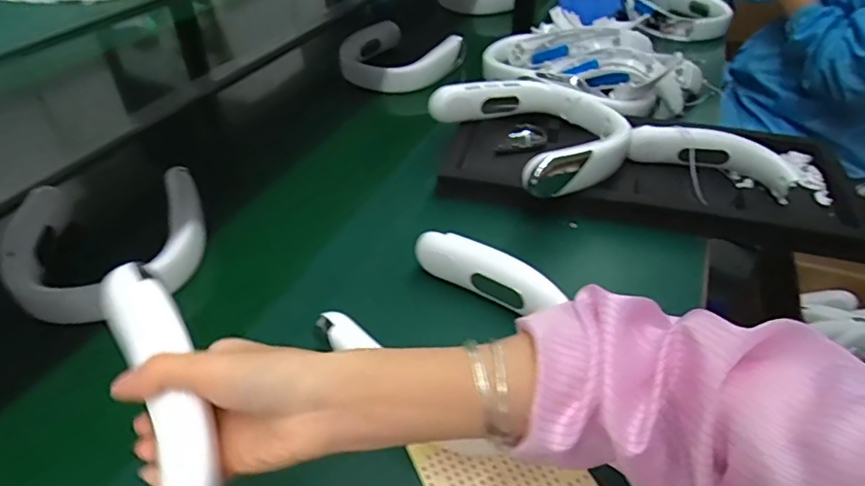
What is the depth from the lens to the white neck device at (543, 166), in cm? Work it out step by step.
Edges: (444, 85), (607, 177)
Real span across the view ≈ 24.0 cm
Span in pixels = sqrt((607 - 444)^2 + (177 - 85)^2) = 187 px
Focal length ≈ 550 px
Depth = focal length * real span / span in pixels = 550 * 24.0 / 187 = 70.6 cm
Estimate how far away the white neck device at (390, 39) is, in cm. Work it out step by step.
Edges: (340, 45), (455, 68)
Real span across the view ≈ 20.7 cm
Span in pixels = sqrt((455 - 340)^2 + (68 - 45)^2) = 117 px
Depth = focal length * real span / span in pixels = 550 * 20.7 / 117 = 97.3 cm
